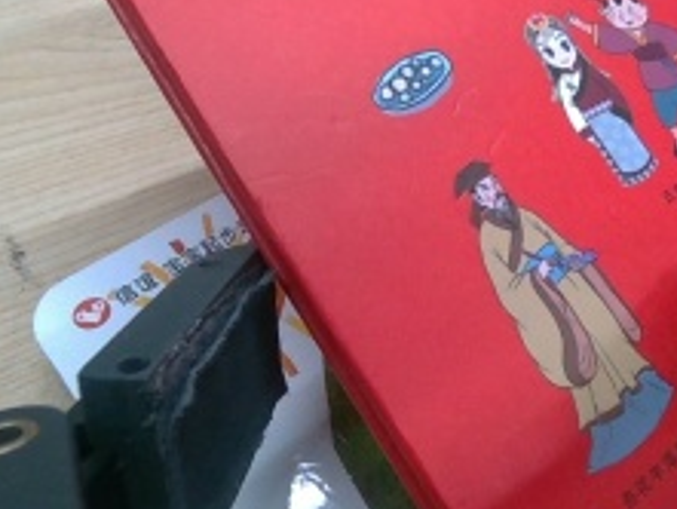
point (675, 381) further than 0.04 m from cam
Yes.
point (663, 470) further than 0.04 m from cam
Yes.
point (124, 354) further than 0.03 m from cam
Yes.
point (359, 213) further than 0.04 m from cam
Yes.
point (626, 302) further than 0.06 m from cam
Yes.
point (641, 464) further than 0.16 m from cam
No.
